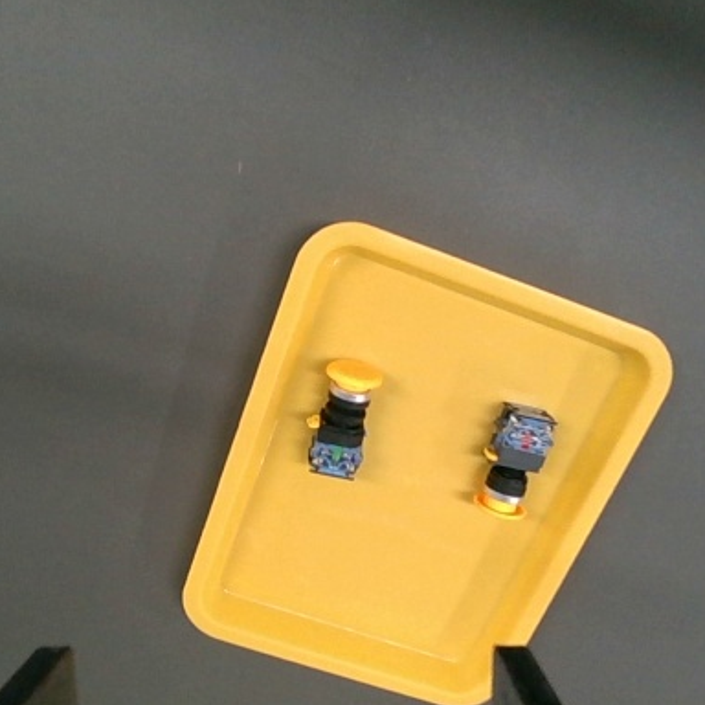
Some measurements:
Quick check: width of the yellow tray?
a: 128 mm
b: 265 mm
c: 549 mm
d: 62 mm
b
